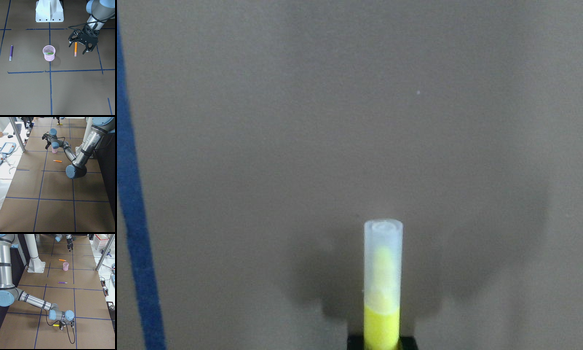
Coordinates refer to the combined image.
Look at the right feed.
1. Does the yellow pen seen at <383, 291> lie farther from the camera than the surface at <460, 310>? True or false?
false
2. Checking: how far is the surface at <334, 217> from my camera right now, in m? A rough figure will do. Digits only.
0.14
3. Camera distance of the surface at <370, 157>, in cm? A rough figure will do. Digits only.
14
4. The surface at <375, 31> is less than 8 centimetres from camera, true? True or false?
false
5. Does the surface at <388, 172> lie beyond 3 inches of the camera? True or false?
true
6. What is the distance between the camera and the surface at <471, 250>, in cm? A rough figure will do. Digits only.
15
